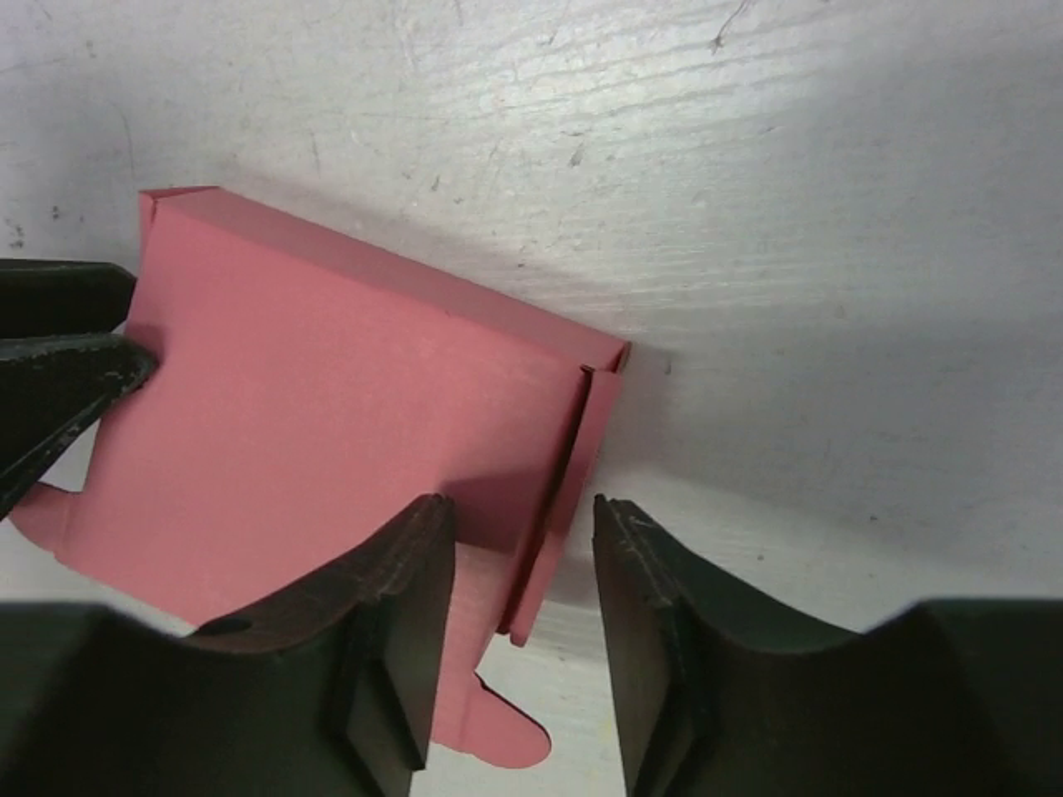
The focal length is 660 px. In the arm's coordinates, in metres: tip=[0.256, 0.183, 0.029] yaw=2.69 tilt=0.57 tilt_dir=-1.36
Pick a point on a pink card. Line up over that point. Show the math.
Pink card: pixel (341, 381)
Going straight down, the gripper lands at: (515, 478)
Offset right in the picture ≈ -0.043 m
Offset up in the picture ≈ 0.018 m
Picture right, in the arm's axes = (cos(yaw), sin(yaw)) = (cos(2.69), sin(2.69)) = (-0.900, 0.436)
Picture up, in the arm's axes = (-sin(yaw), cos(yaw)) = (-0.436, -0.900)
Move = offset right × picture right + offset up × picture up = -0.043 × (-0.900, 0.436) + 0.018 × (-0.436, -0.900) = (0.031, -0.035) m
New position = tip + move = (0.256, 0.183) + (0.031, -0.035) = (0.287, 0.148) m
Distance to move = √(0.031² + (-0.035)²) = 0.047 m
Lined up to begin with (within 0.02 m)? 0.047 ≥ 0.02, so no
